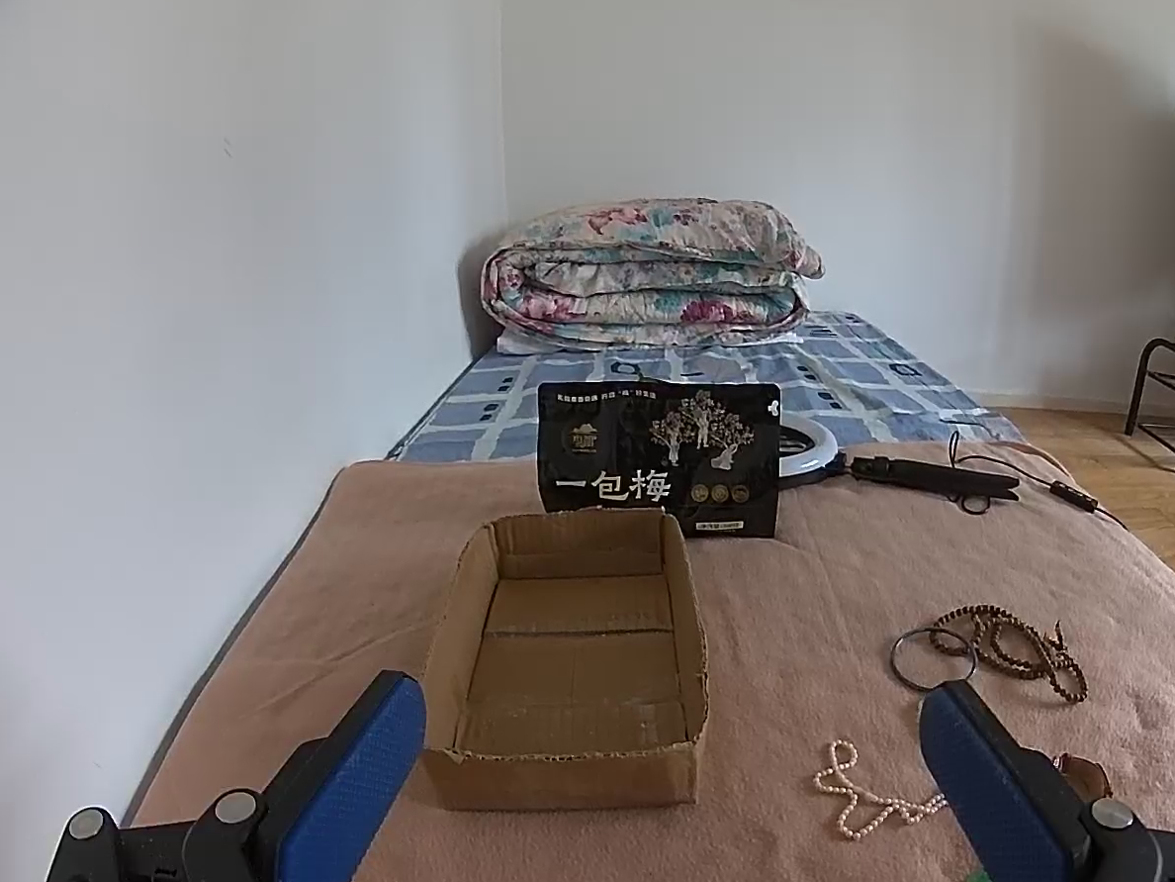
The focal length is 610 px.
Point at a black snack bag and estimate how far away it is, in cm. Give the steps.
Location: (693, 452)
Endpoints: (538, 453), (777, 461)
Apparent size = sqrt((777 - 538)^2 + (461 - 453)^2) = 239 px
Actual size: about 23.2 cm
Depth = focal length * actual size / apparent size = 610 * 23.2 / 239 = 59.2 cm
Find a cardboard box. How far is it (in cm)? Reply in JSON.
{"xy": [567, 662], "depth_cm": 44.5}
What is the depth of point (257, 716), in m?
0.375
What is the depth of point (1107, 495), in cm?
134.8
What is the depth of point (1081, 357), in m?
1.836
